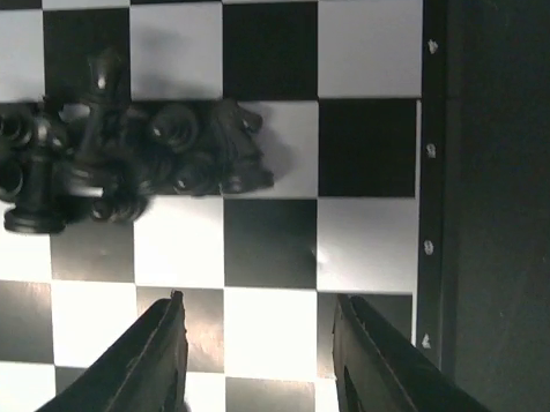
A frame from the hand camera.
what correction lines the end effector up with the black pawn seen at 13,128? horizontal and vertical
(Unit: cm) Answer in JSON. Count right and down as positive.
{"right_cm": -8.2, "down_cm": -1.7}
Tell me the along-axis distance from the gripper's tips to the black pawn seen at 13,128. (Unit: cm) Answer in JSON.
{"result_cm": 6.8}
